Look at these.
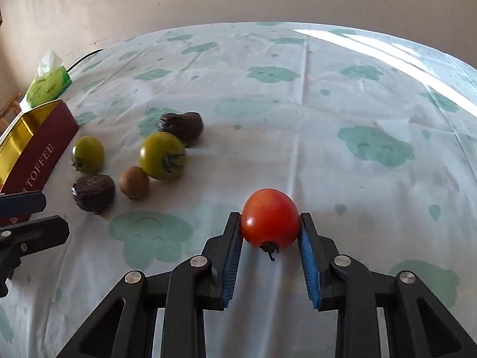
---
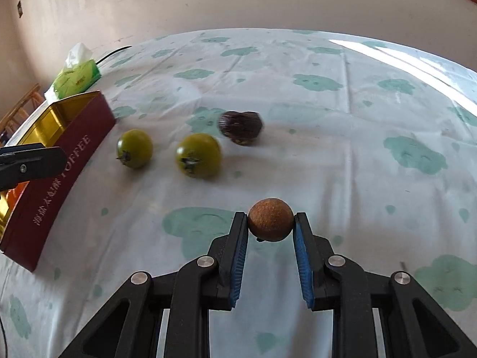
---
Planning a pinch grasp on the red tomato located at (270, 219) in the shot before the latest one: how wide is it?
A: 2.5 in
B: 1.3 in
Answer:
B
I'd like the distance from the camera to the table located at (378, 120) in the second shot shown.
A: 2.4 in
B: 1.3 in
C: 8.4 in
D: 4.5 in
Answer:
C
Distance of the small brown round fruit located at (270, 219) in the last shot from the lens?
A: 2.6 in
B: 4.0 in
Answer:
B
